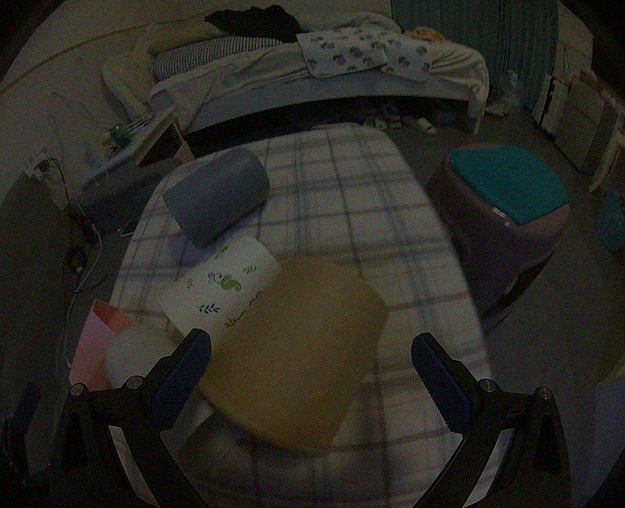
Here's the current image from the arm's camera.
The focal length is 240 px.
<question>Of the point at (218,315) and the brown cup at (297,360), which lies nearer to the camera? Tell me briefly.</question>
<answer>The brown cup at (297,360) is closer.</answer>
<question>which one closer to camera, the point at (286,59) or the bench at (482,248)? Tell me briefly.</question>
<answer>The bench at (482,248) is nearer.</answer>
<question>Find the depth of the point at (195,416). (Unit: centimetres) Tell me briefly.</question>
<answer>Maybe 9 centimeters.</answer>
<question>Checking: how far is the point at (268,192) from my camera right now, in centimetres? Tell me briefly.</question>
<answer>Roughly 25 centimeters.</answer>
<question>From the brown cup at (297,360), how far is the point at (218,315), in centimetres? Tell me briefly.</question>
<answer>Somewhere around 7 centimeters.</answer>
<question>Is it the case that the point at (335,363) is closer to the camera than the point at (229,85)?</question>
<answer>Yes</answer>
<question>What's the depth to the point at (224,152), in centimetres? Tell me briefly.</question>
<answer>Maybe 36 centimeters.</answer>
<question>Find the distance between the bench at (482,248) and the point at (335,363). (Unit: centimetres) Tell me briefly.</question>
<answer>I get 34 centimeters.</answer>
